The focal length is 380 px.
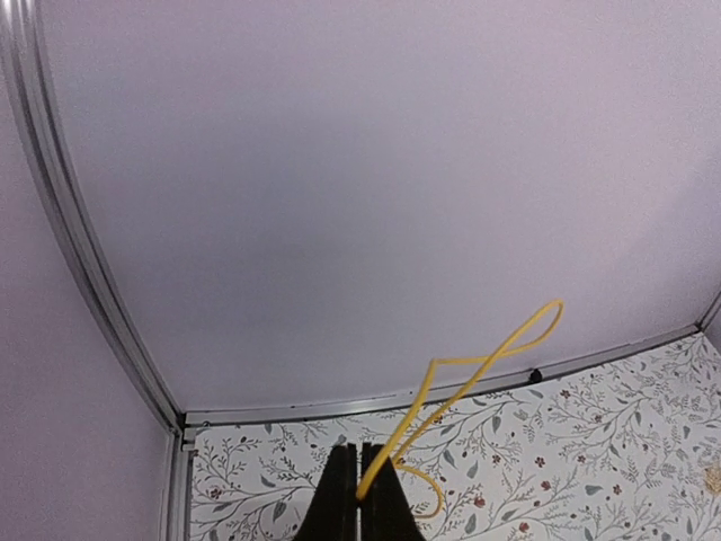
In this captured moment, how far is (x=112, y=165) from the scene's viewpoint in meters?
0.303

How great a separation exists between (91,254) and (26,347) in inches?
5.12

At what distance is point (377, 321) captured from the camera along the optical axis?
1.581 ft

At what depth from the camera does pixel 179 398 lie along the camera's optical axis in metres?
0.526

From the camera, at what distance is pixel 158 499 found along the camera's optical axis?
441 millimetres

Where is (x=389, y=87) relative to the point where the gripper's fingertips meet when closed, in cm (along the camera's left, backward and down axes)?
(-2.8, -21.6, -20.6)

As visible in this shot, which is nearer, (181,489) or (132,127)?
(132,127)

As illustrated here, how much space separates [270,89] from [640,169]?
1.502 ft

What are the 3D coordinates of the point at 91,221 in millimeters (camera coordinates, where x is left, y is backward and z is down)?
(274, -331, -45)

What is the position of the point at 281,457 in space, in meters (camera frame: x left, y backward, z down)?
(0.107, -0.491, 0.271)

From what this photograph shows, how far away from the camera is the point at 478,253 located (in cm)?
44.0

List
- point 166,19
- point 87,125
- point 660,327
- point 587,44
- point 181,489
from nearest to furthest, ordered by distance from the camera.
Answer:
point 166,19 < point 87,125 < point 587,44 < point 181,489 < point 660,327

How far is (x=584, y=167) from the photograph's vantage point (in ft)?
1.270

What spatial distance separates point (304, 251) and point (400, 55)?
8.52 inches

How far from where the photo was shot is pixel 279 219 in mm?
372

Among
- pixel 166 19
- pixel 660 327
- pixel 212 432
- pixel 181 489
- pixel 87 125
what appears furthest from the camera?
pixel 660 327

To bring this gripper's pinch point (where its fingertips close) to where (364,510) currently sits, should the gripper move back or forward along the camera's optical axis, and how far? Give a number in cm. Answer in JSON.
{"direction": "back", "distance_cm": 2.3}

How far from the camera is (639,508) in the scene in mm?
388

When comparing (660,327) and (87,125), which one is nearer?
(87,125)

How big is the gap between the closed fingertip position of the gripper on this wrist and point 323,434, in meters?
0.475

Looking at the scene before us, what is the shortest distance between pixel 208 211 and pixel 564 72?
38.3cm

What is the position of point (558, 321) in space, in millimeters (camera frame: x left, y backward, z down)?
(-318, -547, 89)

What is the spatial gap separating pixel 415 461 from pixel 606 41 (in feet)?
1.886

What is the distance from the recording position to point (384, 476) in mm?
75

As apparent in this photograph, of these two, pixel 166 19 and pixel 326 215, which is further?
pixel 326 215

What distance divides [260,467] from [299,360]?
6.54 inches

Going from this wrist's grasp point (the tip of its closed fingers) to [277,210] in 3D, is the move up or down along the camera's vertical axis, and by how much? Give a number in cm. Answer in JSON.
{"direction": "up", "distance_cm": 10.5}
